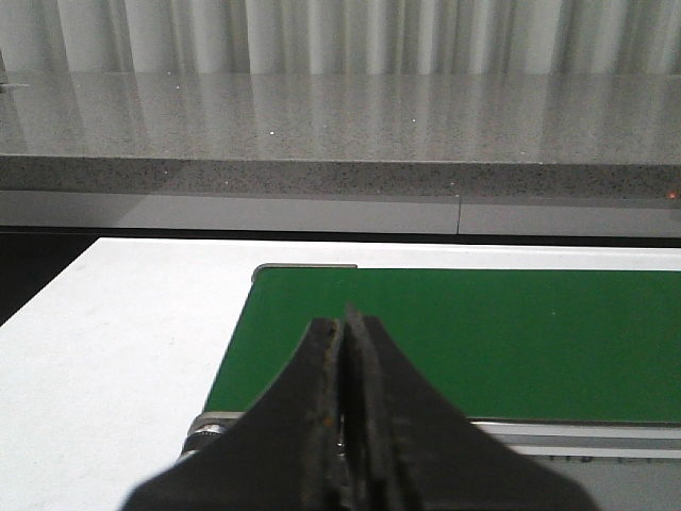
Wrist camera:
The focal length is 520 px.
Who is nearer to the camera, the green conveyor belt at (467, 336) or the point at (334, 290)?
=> the green conveyor belt at (467, 336)
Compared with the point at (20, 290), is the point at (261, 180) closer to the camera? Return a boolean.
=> true
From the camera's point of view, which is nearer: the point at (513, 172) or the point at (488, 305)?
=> the point at (488, 305)
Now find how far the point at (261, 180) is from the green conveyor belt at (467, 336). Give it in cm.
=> around 32 centimeters
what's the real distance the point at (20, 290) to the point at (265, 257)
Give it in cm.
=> around 34 centimeters
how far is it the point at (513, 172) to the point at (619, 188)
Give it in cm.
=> around 11 centimeters
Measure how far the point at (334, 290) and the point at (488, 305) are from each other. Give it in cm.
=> around 11 centimeters
